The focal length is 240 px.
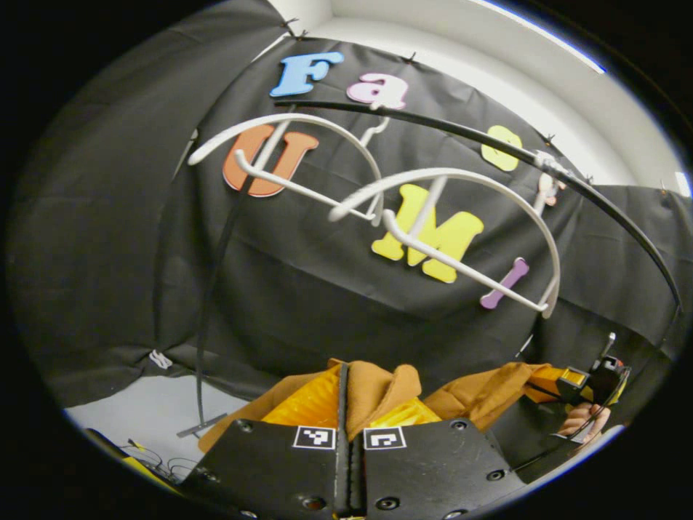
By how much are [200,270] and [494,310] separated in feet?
3.849

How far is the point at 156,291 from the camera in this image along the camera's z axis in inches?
28.77

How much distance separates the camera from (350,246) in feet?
2.417

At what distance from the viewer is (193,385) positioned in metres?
0.834

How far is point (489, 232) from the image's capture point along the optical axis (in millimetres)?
741

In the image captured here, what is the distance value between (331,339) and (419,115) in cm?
80.1

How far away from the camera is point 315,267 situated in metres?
0.748

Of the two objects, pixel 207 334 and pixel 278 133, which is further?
pixel 207 334

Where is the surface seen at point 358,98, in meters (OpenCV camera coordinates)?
(0.035, -0.657, 0.642)

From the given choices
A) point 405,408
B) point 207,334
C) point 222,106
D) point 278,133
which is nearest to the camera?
point 405,408

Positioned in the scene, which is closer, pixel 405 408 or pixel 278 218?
pixel 405 408

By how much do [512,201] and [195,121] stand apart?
1205 mm

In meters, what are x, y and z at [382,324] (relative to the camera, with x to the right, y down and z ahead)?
(0.126, 0.258, 0.790)

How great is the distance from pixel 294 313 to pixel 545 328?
108.5cm

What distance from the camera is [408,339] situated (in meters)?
0.806

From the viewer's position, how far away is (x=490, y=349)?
2.599ft

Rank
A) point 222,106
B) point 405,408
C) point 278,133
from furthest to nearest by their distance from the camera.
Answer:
1. point 222,106
2. point 278,133
3. point 405,408

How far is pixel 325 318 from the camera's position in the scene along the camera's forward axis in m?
0.785

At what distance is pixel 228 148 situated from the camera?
0.636 m

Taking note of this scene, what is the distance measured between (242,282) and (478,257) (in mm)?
875

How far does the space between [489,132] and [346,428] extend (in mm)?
1050

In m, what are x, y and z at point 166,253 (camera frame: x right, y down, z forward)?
(-0.707, -0.034, 0.716)

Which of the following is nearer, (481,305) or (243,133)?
(243,133)
